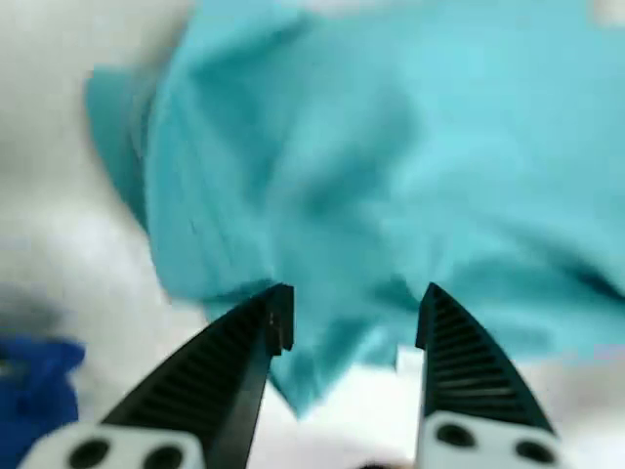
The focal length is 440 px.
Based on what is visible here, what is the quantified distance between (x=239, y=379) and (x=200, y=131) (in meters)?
0.067

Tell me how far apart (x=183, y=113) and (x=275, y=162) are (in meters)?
0.029

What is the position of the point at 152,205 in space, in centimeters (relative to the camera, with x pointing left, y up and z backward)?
(4.6, 0.8, -12.9)

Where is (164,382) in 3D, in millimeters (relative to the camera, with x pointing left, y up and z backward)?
(30, -30, -90)

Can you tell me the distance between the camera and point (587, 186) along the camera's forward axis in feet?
0.481

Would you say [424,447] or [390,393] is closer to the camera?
[424,447]

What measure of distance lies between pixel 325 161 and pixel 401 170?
23 millimetres

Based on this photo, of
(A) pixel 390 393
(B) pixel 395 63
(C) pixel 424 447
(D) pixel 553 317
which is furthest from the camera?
(A) pixel 390 393

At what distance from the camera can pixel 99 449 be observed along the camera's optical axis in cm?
7.3

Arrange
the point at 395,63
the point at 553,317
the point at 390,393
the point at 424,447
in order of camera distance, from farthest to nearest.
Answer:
the point at 390,393 > the point at 553,317 > the point at 395,63 > the point at 424,447

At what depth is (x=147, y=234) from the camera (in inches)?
5.65

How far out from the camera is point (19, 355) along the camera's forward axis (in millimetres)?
131

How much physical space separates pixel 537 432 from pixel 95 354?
0.161m

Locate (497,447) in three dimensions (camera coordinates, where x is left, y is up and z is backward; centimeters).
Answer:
(-3.0, -3.4, -7.1)

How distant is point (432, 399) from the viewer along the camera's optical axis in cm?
8.5

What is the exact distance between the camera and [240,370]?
97mm

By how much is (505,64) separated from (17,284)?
169mm

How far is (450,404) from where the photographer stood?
0.273 ft

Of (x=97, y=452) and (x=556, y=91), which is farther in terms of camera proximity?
(x=556, y=91)

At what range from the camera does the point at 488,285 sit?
16.6 cm

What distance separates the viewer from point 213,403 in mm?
87

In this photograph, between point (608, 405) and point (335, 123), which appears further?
point (608, 405)

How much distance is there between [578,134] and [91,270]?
0.536ft
